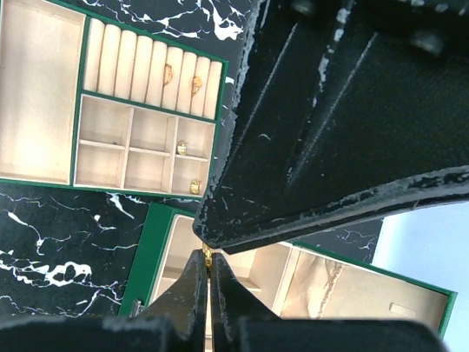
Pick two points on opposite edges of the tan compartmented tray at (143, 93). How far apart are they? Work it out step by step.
Physical span ≈ 15.0 cm
Opposite edges: (94, 188), (112, 24)
Span in pixels = √((112 - 94)² + (188 - 24)²) = 165 px
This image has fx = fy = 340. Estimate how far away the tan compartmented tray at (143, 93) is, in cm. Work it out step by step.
Distance = focal length × physical span / span in pixels = 340 × 15.0 / 165 = 30.9 cm
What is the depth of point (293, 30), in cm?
8.7
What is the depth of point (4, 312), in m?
0.32
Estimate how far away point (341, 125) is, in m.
0.08
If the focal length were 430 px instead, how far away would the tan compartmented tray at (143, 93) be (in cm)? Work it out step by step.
Distance = focal length × physical span / span in pixels = 430 × 15.0 / 165 = 39.1 cm
